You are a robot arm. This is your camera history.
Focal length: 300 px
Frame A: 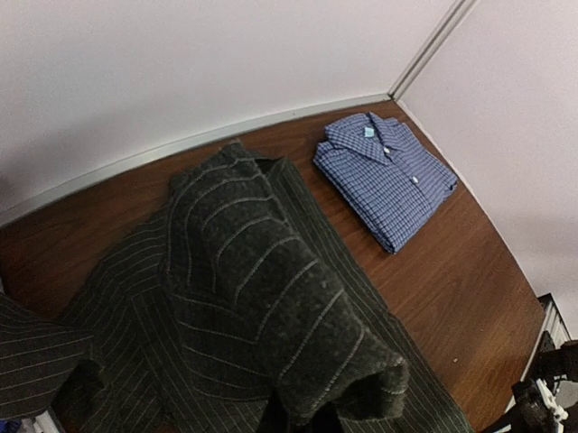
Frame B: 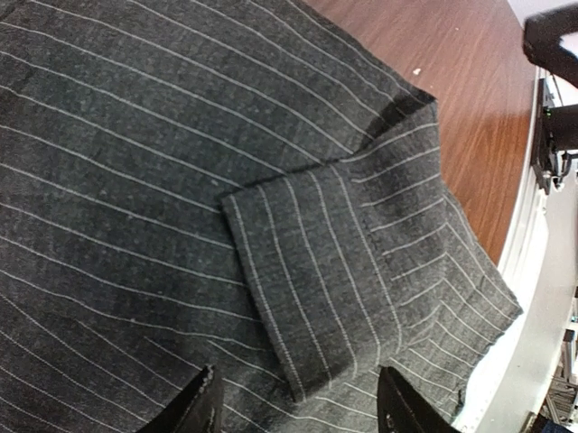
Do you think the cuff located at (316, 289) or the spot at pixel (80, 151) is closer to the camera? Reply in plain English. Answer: The spot at pixel (80, 151) sits closer.
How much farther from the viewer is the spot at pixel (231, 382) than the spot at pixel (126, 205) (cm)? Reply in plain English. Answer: I'd say 2.5 centimetres.
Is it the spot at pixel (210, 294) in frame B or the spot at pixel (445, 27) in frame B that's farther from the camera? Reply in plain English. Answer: Farther: the spot at pixel (445, 27) in frame B
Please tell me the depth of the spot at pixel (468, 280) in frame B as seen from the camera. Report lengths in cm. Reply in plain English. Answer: About 17.6 centimetres from the camera.
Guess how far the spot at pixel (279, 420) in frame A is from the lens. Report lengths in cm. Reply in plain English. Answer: 6.4 centimetres.
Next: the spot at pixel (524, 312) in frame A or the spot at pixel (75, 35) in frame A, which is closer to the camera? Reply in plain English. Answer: The nearer one is the spot at pixel (75, 35) in frame A.
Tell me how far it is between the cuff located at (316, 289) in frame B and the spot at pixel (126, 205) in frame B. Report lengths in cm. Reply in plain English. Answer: roughly 7.4 centimetres
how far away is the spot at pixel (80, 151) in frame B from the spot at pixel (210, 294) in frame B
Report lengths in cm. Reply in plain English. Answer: Around 6.6 centimetres.
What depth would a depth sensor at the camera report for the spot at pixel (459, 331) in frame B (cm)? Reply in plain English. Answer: I'd estimate 17.8 centimetres.
